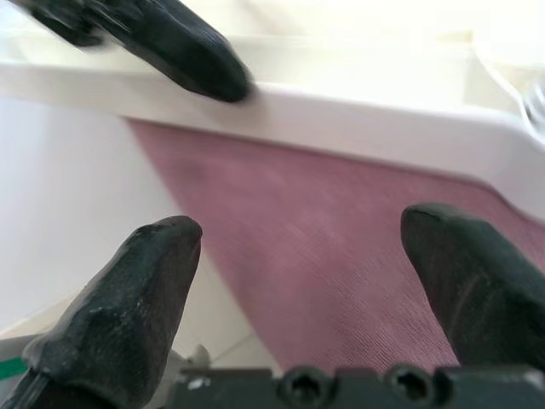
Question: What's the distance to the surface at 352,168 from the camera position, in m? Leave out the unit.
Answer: 0.164

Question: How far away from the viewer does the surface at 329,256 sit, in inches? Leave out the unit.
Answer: 6.2

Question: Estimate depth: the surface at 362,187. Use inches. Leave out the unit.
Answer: 6.3

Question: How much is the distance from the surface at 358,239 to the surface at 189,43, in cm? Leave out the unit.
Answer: 10.6

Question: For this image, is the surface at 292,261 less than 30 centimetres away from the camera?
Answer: yes

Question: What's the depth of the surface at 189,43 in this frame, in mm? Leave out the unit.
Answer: 132

